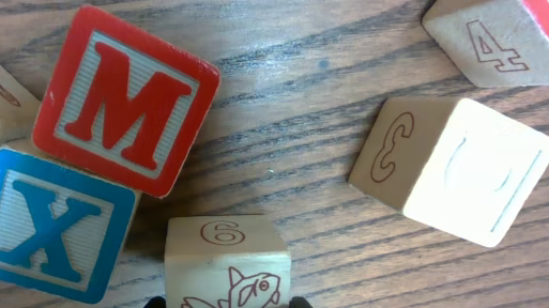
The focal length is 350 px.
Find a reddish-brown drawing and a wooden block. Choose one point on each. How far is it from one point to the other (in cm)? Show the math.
Reddish-brown drawing: at (254, 292), depth ≈ 8.5 cm
Wooden block: at (453, 160), depth ≈ 7.9 cm
Gap across the image ≈ 5.5 cm
Depth gap = 8.5 − 7.9 = 0.6 cm
Distance = √(gap across the image² + depth gap²) = √(5.5² + 0.6²) = 5.5 cm
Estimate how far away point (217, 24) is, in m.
0.10
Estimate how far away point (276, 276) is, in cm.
8.5
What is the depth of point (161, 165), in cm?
7.3
